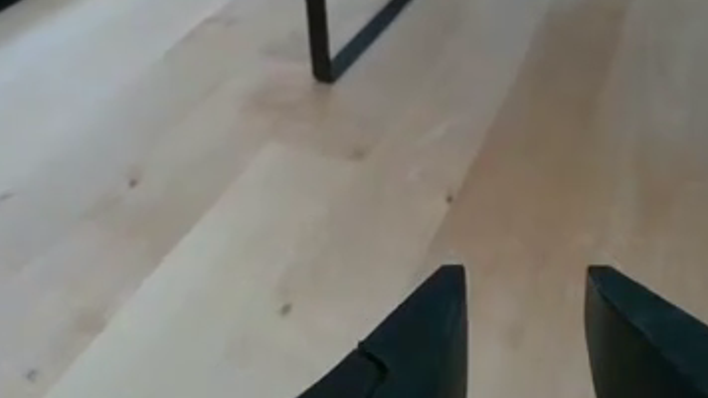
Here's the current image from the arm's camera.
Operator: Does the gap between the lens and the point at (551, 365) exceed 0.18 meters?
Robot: Yes
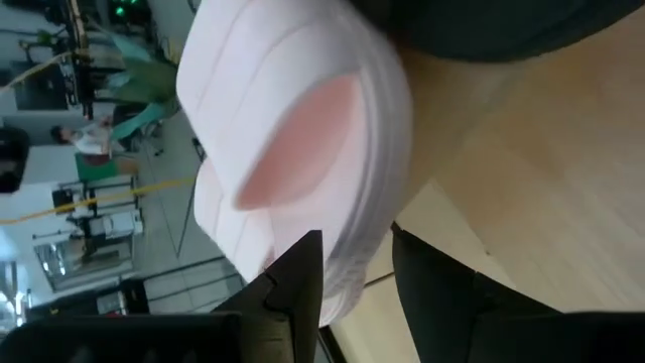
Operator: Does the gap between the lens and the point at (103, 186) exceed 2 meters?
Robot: Yes
